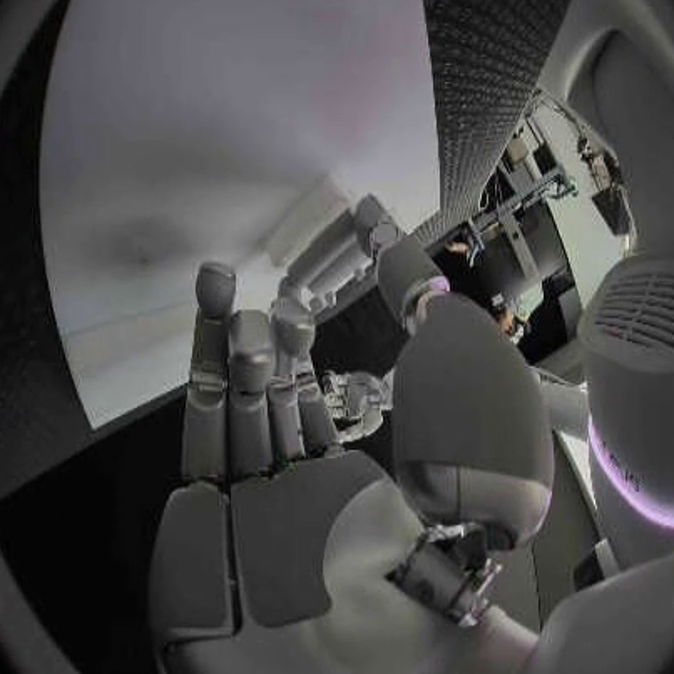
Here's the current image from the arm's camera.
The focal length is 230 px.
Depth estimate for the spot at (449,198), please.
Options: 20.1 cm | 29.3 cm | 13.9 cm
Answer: 29.3 cm
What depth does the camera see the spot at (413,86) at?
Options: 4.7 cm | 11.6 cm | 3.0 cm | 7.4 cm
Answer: 7.4 cm
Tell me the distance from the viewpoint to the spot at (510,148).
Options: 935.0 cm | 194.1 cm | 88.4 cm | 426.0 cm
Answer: 88.4 cm
